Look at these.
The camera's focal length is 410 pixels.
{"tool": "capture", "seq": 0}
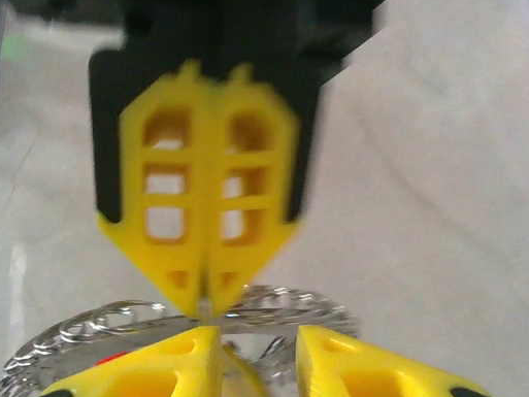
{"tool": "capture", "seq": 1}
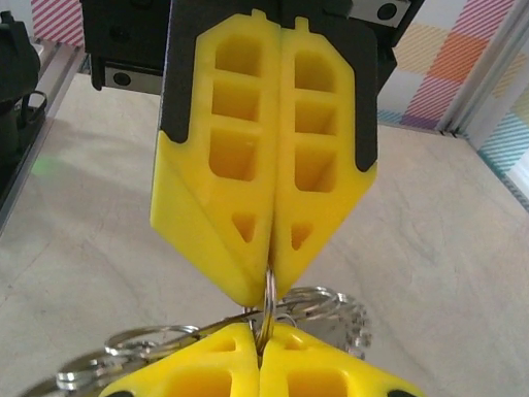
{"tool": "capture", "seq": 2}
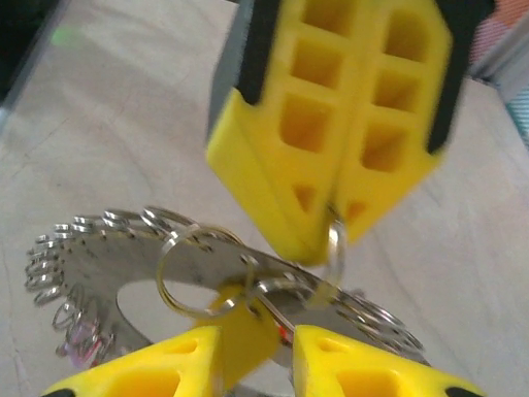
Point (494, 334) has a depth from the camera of 0.413 m.
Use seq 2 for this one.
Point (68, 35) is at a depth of 0.409 m.
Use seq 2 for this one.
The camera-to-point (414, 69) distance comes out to 0.086 m.
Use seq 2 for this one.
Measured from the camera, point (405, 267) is 0.415 m away.
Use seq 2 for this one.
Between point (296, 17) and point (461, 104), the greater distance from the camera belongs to point (461, 104).
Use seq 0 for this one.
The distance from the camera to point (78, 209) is 0.322 m.
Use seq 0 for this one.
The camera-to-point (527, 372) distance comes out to 0.319 m.
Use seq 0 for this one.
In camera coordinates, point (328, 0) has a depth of 0.106 m.
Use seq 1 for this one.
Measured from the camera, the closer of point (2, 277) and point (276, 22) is point (276, 22).
